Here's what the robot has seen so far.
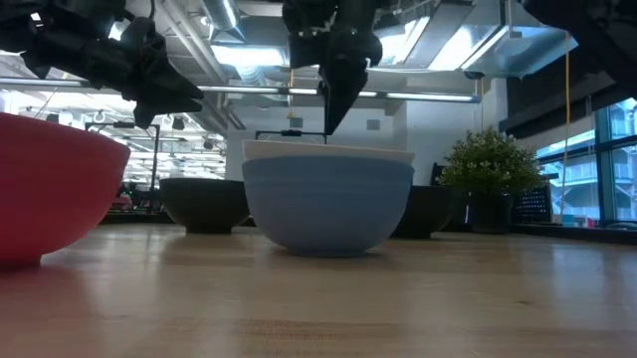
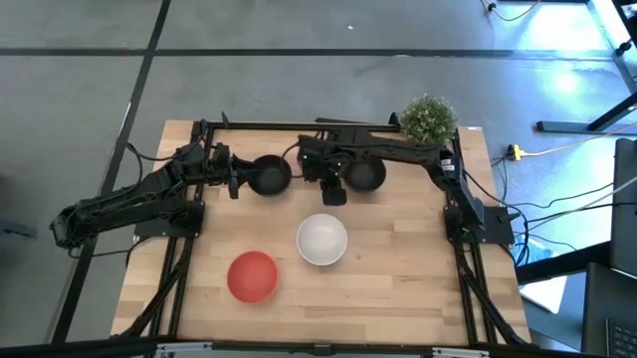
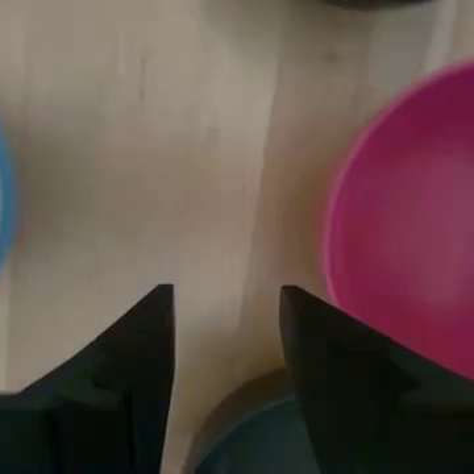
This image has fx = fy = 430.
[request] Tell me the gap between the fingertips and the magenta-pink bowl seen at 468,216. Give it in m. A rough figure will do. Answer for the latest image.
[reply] 0.20 metres.
